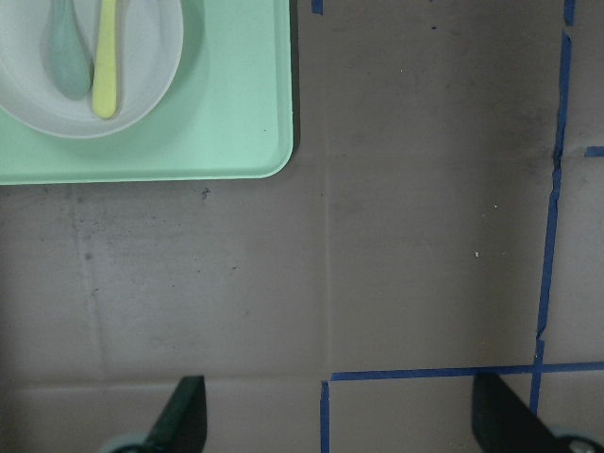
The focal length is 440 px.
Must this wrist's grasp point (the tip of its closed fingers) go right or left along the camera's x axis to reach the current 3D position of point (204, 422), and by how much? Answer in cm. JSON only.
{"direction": "left", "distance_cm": 4.5}

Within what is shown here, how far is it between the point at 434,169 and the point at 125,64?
12.41 inches

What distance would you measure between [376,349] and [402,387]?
5.6 centimetres

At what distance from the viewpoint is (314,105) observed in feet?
1.383

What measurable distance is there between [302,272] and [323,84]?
0.190 m

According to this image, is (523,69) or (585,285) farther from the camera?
(585,285)

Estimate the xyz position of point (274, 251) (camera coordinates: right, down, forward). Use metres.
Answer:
(-0.035, 0.029, 0.451)

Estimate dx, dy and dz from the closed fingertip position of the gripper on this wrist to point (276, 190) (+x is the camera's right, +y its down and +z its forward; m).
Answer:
(-0.043, -0.094, 0.278)

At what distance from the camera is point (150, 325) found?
0.465 metres

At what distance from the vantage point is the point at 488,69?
0.419 metres

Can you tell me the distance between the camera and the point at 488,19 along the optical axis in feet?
1.343

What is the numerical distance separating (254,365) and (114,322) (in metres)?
0.156

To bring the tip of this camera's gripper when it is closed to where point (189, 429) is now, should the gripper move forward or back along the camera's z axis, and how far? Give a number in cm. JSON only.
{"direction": "back", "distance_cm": 3.5}

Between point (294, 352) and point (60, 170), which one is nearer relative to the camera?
point (60, 170)

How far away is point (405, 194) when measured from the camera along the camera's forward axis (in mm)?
443

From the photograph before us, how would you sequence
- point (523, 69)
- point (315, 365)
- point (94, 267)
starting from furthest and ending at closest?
1. point (315, 365)
2. point (94, 267)
3. point (523, 69)

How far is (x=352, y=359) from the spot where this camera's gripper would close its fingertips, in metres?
0.334

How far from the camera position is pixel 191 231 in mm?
445

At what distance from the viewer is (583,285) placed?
46.8 cm

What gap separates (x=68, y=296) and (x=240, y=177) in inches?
8.80

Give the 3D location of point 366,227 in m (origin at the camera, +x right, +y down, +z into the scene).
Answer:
(0.060, 0.005, 0.449)

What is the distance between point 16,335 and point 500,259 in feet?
1.711

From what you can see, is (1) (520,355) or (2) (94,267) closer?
(2) (94,267)

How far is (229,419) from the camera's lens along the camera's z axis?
0.491 meters

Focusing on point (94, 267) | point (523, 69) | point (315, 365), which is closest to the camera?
point (523, 69)

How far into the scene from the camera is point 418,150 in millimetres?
433

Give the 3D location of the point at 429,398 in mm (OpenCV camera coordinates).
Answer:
(138, 198, 492)
